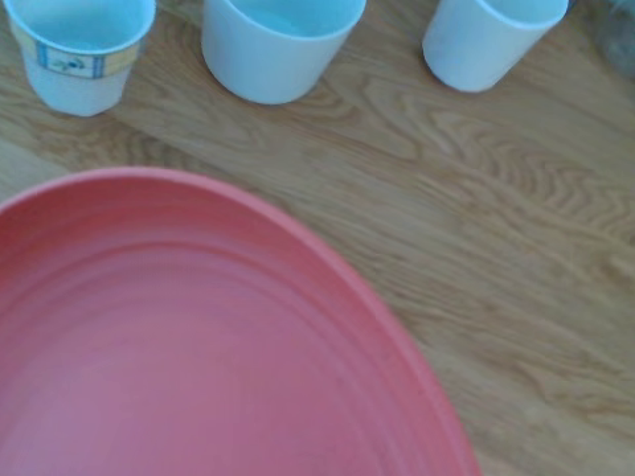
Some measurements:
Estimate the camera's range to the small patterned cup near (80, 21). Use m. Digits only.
0.509
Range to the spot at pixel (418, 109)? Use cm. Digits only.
61.4
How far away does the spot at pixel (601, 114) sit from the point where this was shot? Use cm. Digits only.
68.2
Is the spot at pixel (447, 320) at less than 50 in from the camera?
Yep
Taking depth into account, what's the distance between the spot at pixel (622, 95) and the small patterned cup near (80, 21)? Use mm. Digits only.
460
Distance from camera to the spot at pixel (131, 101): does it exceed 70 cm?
Nope
